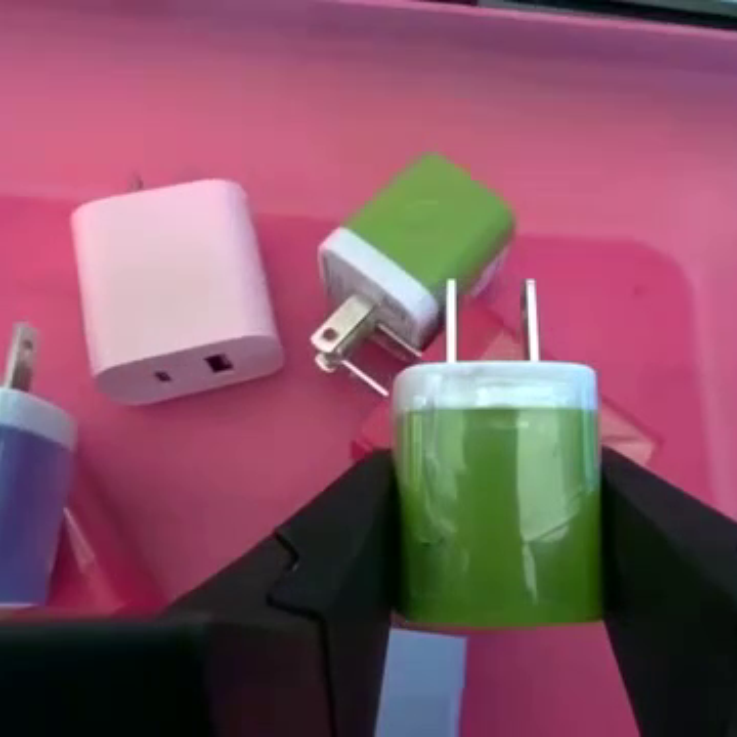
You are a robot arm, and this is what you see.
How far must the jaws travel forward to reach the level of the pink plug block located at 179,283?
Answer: 5 centimetres more.
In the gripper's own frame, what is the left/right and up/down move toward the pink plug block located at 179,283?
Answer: Go 7 centimetres to the left and 2 centimetres up.
